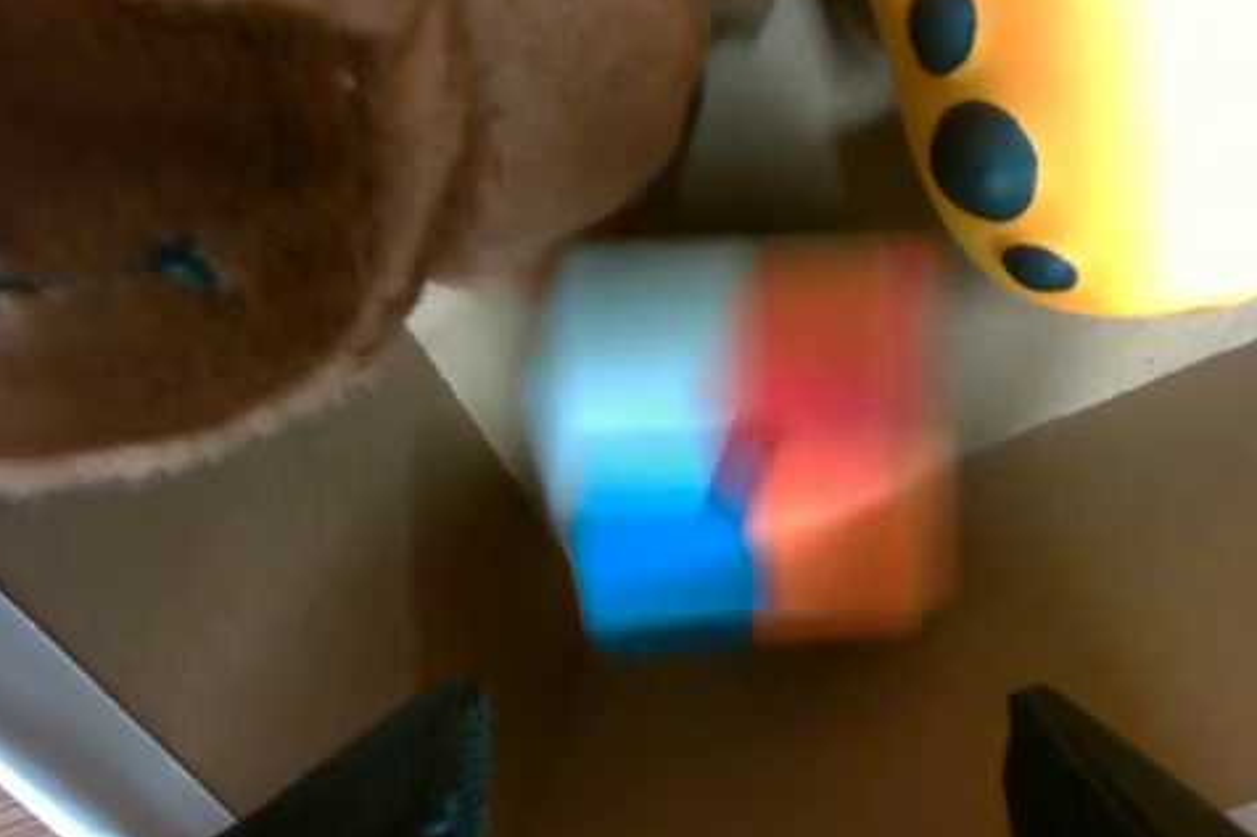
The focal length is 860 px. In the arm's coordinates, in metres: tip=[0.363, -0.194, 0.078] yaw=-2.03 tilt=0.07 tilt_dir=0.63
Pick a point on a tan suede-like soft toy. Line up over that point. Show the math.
Tan suede-like soft toy: pixel (199, 172)
Going straight down, the gripper lands at: (764, 552)
Gap right in the image: about -0.036 m
Gap up in the image: about 0.061 m
Image right, in the arm's axes = (cos(yaw), sin(yaw)) = (cos(-2.03), sin(-2.03)) = (-0.443, -0.896)
Image up, in the arm's axes = (-sin(yaw), cos(yaw)) = (0.896, -0.443)
Move = gap right * image right + gap up * image up = -0.036 * (-0.443, -0.896) + 0.061 * (0.896, -0.443) = (0.071, 0.005) m
Target = tip + move = (0.363, -0.194) + (0.071, 0.005) = (0.434, -0.189) m
Length of the move = sqrt(0.071^2 + 0.005^2) = 0.071 m
Lined up before moving (within 0.02 m)? 0.071 >= 0.02, so no
